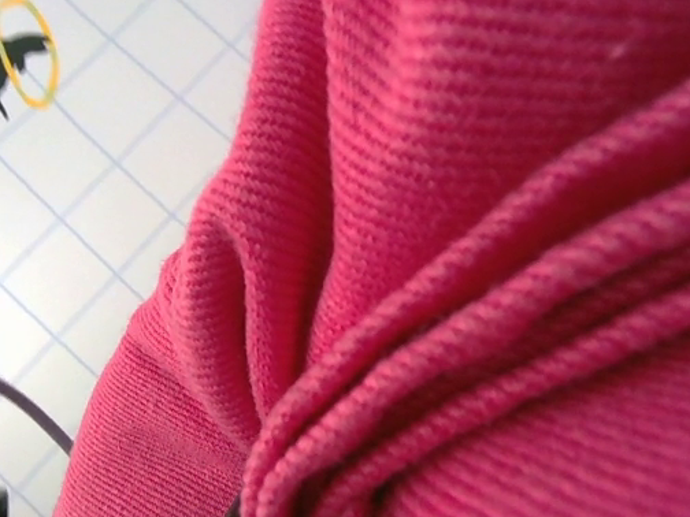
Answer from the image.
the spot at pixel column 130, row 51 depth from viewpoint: 53 cm
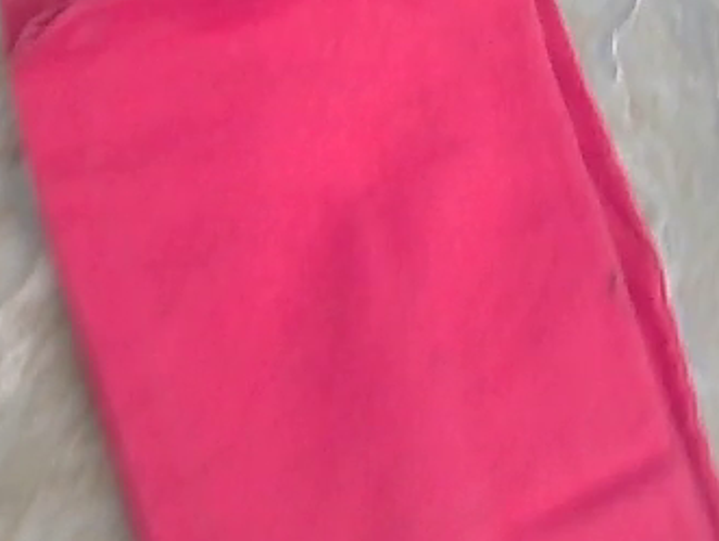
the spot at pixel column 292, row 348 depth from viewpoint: 30 cm
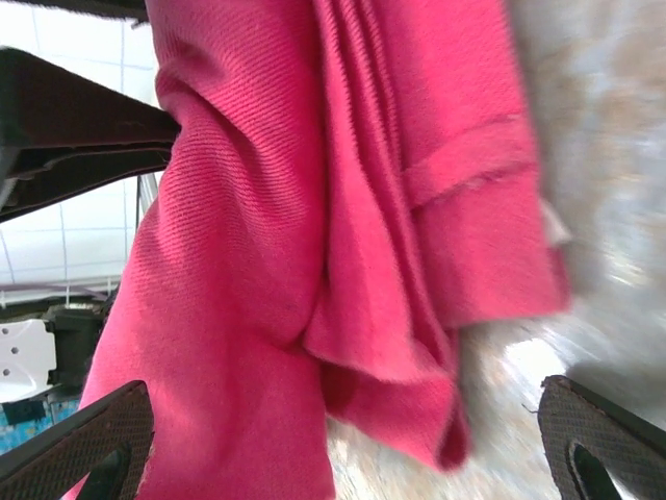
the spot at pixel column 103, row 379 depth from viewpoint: 12 cm
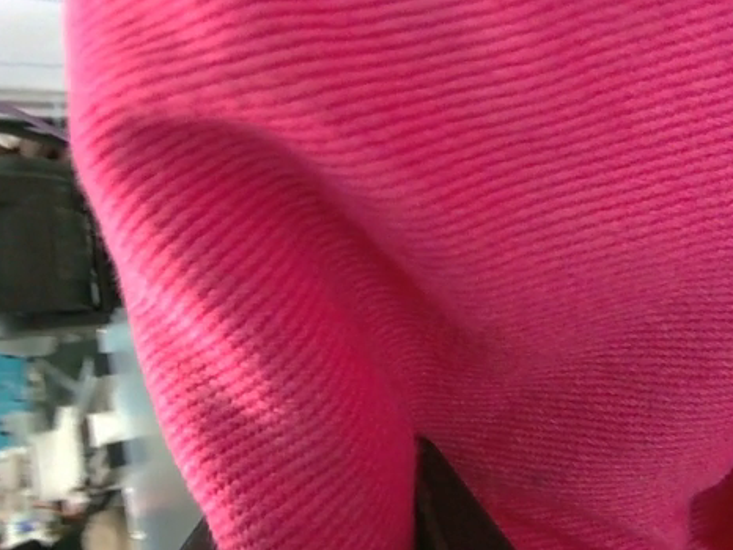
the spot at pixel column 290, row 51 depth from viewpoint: 6 cm
